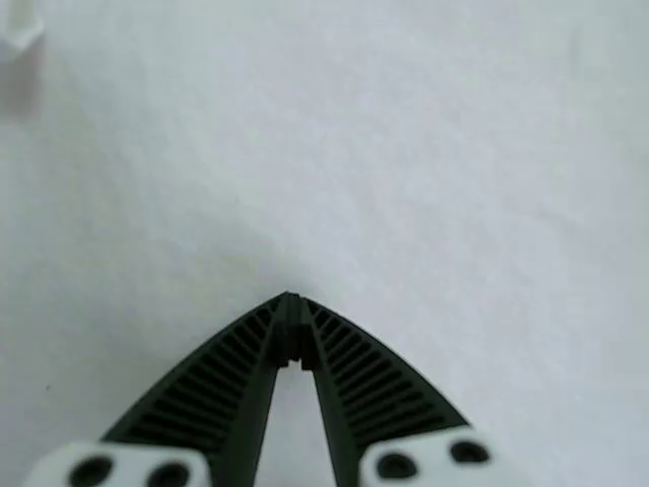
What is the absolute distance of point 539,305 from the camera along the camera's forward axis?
0.12 metres

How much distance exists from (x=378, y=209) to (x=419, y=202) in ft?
0.03

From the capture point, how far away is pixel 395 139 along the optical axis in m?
0.11

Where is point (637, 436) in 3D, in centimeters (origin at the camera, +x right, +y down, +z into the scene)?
(8.4, 5.2, 12.2)

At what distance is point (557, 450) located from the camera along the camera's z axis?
0.410 ft

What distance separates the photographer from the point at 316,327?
0.11m

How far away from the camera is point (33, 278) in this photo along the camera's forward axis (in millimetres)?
133

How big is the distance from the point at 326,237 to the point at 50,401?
10.0 centimetres

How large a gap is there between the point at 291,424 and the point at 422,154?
8.4 centimetres

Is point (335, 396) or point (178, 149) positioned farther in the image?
point (178, 149)

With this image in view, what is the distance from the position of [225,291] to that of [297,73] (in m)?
0.06

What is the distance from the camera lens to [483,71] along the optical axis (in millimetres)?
109

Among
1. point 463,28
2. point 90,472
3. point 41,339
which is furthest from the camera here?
point 41,339

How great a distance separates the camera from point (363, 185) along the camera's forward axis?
117 mm

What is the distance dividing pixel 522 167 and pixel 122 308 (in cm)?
11.4

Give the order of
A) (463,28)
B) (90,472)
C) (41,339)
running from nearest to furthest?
(90,472) → (463,28) → (41,339)

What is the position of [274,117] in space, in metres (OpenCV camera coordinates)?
(-0.013, -0.032, 0.116)

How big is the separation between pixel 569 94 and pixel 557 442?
0.297 feet

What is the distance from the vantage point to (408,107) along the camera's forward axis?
0.11 meters

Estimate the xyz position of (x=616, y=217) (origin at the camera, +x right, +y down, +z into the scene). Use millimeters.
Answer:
(71, -6, 112)

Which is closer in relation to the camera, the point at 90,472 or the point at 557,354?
the point at 90,472

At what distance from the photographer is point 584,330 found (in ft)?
0.39
